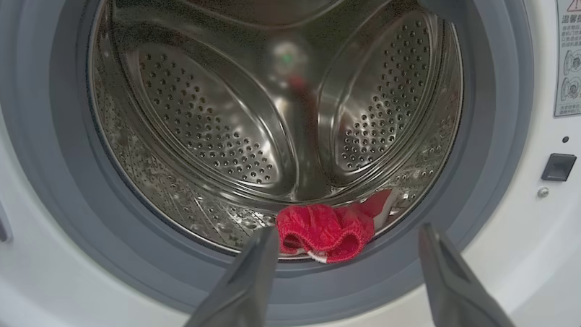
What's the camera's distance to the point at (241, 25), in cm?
50.1 cm, roughly.

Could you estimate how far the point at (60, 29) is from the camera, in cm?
About 20.6 cm from the camera.

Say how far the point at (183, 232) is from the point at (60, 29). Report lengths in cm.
Approximately 20.5 cm.

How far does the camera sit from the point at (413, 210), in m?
The point at (413, 210) sits about 0.313 m away.

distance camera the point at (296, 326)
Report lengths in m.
The camera is 0.307 m from the point at (296, 326).

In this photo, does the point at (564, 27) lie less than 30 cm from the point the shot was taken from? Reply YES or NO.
YES

